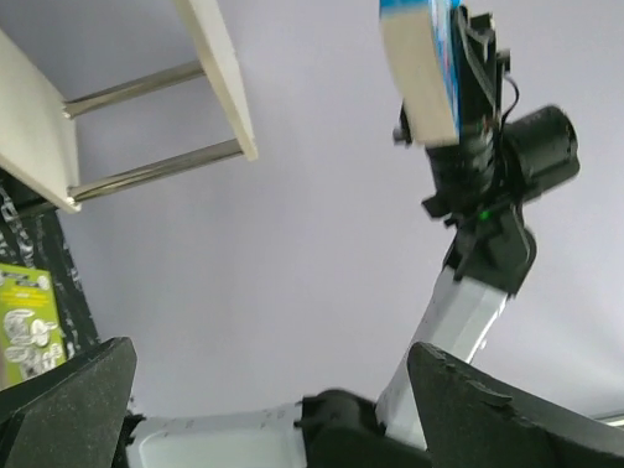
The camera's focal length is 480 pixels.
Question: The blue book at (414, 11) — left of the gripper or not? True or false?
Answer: false

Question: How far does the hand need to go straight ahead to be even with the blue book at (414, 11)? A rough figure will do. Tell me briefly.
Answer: About 17 centimeters along the axis.

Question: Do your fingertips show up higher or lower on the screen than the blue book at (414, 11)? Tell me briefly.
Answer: In the camera image, the fingertips appear lower than the blue book at (414, 11).

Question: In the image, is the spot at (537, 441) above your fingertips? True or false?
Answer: False.

